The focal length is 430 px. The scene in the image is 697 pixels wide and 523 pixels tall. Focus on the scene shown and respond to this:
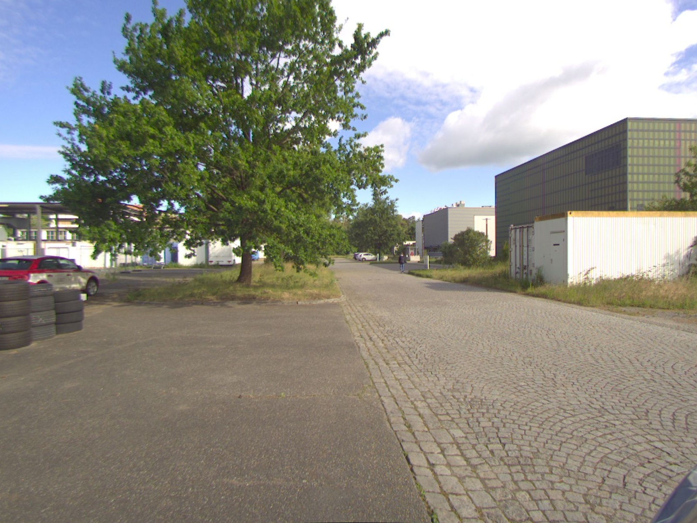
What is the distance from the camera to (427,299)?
1382 centimetres

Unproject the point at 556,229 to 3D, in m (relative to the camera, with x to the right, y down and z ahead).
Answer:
(7.68, -1.13, 15.78)

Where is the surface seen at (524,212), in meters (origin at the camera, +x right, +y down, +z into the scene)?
(18.67, -4.99, 45.35)

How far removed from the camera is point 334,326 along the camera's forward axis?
894cm

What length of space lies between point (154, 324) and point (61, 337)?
5.53 feet

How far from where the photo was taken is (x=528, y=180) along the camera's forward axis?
44.4 meters

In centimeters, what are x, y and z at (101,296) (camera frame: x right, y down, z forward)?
(-877, 118, 1555)

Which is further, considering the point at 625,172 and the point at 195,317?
the point at 625,172

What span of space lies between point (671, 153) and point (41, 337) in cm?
3672

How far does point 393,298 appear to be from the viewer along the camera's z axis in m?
14.2

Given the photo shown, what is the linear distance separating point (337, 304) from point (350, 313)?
6.62ft

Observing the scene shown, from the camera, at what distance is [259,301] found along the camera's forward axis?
44.3 ft

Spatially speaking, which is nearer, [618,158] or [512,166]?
[618,158]

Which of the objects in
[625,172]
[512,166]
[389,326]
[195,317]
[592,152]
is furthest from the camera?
[512,166]

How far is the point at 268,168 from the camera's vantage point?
42.5 feet

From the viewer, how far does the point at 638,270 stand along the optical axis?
15104mm

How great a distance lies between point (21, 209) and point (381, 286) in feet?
169

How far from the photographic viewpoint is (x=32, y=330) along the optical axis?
25.5 feet

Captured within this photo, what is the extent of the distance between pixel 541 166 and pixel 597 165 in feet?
28.5

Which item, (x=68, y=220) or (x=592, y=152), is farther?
(x=592, y=152)

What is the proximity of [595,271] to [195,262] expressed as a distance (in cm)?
4246

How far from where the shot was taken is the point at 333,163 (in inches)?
487

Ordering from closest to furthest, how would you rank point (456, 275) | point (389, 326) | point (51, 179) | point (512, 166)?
point (389, 326) < point (51, 179) < point (456, 275) < point (512, 166)
